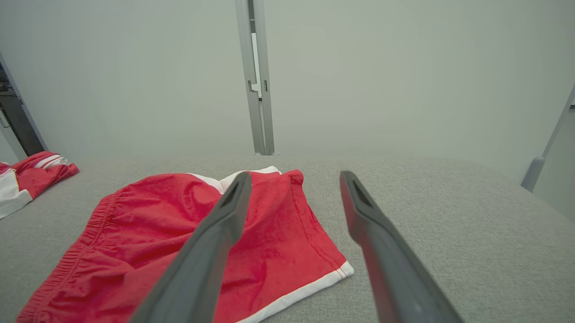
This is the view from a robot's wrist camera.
Input: Is the point at (264, 282) less than 100 millimetres away from where the picture was taken?
Output: No.
Input: What's the camera's distance to the point at (155, 149)?
Output: 886 millimetres.
Input: Judging from the image, how far is the point at (264, 282) from the point at (90, 307)?
Output: 158 millimetres.
Input: Which is at less depth: the point at (518, 210) or the point at (355, 200)?
Output: The point at (355, 200).
Input: Check the photo: how much farther is the point at (294, 177) than the point at (207, 238)?
Output: 213 millimetres.
Input: Report the depth value at the point at (90, 307).
Output: 190 millimetres.
Input: Judging from the image, how far is the point at (207, 238) from the point at (294, 177)?
Output: 216 millimetres.
